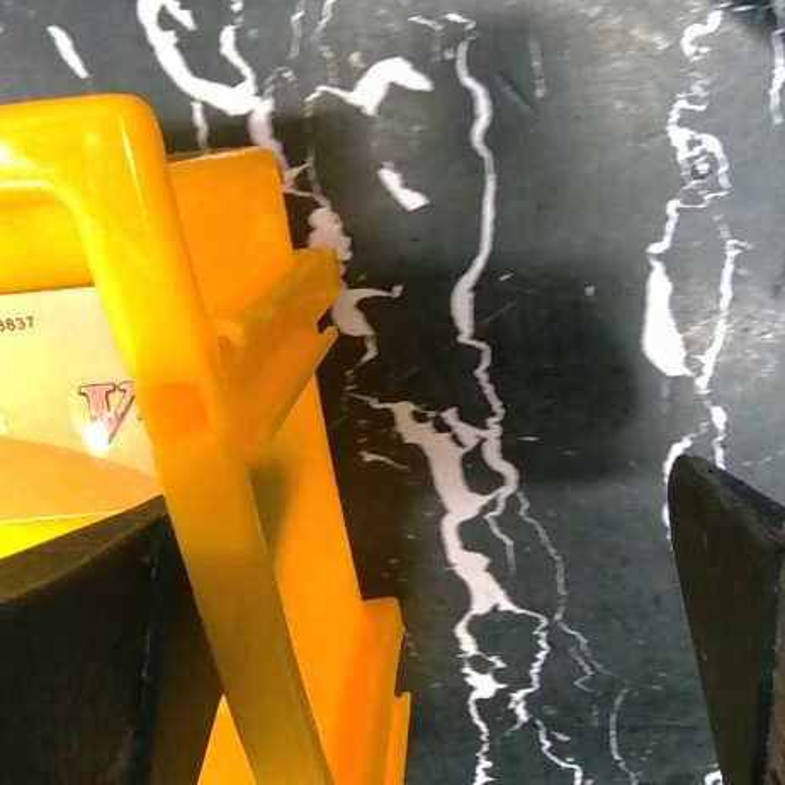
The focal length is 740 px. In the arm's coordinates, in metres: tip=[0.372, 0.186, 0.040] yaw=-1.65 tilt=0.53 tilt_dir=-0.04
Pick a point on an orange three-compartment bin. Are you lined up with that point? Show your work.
Orange three-compartment bin: pixel (155, 245)
Spot straight below the gripper: (472, 424)
Offset right in the image ≈ -0.028 m
Offset up in the image ≈ 0.055 m
Image right, in the arm's axes = (cos(yaw), sin(yaw)) = (cos(-1.65), sin(-1.65)) = (-0.079, -0.997)
Image up, in the arm's axes = (-sin(yaw), cos(yaw)) = (0.997, -0.079)
Move = offset right × image right + offset up × image up = -0.028 × (-0.079, -0.997) + 0.055 × (0.997, -0.079) = (0.057, 0.024) m
Goal = tip + move = (0.372, 0.186) + (0.057, 0.024) = (0.429, 0.210) m
Length of the move = √(0.057² + 0.024²) = 0.062 m
Lined up (within 0.02 m)? 0.062 ≥ 0.02, so no
